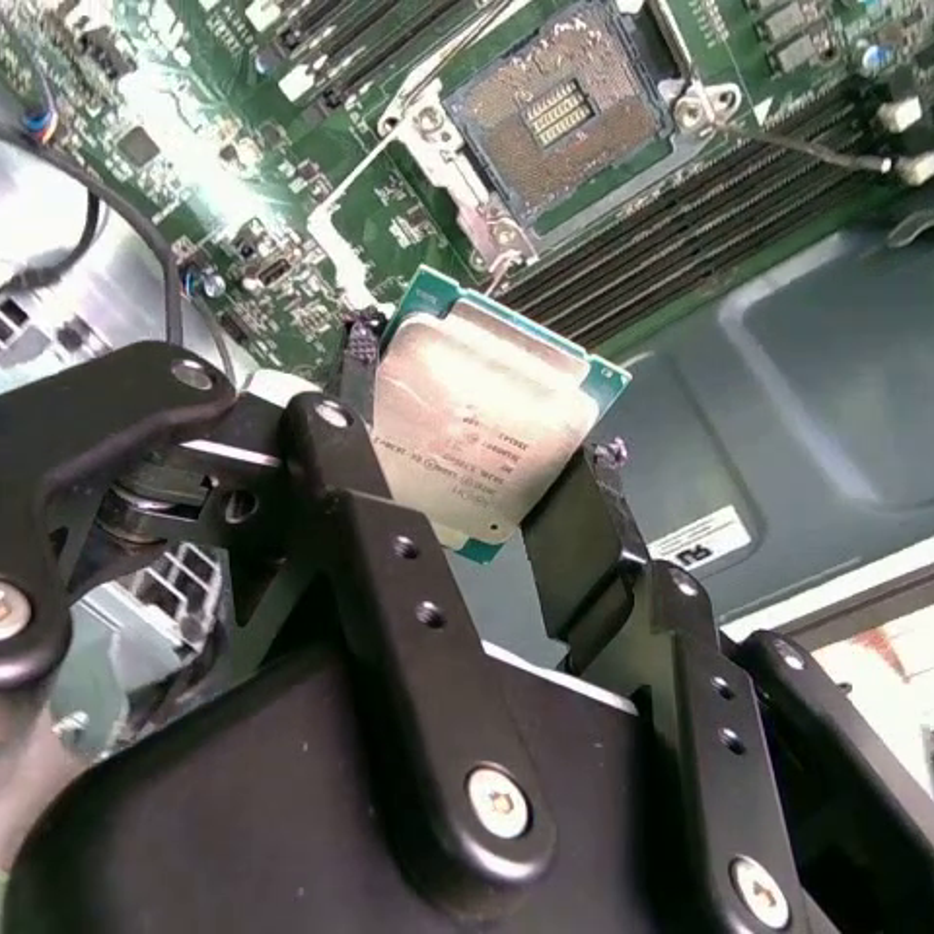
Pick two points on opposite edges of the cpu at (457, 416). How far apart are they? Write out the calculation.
Physical span ≈ 4.2 cm
Edge pixels: (376, 373), (560, 470)
Span in pixels = sqrt((560 - 376)^2 + (470 - 373)^2) = 208 px
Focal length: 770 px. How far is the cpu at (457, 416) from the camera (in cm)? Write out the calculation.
Distance from the camera = focal length * physical span / span in pixels = 770 * 4.2 / 208 = 15.5 cm
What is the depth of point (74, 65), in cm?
24.5
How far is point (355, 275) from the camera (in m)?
0.284
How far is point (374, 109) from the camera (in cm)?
25.2
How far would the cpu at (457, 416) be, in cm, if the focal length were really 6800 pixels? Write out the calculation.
Distance from the camera = focal length * physical span / span in pixels = 6800 * 4.2 / 208 = 137.3 cm
